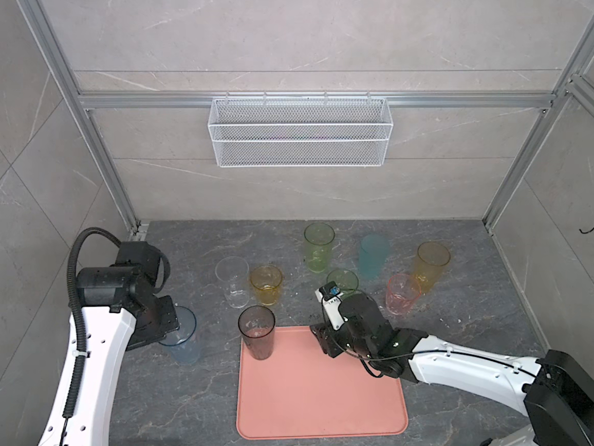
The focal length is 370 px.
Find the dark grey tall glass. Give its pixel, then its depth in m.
(253, 320), 0.841 m
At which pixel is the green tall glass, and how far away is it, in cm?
(318, 241), 100.0 cm
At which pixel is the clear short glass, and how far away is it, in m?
(232, 271), 1.107 m
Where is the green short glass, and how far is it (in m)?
(346, 281), 1.008 m
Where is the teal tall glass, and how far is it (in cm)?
(376, 246), 102.1 cm
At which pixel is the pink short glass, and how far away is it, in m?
(402, 295), 1.033 m
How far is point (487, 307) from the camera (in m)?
1.036
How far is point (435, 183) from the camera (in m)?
1.160
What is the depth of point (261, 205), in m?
1.223
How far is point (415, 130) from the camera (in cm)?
103.3
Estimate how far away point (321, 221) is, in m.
1.244
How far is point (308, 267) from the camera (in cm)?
110.3
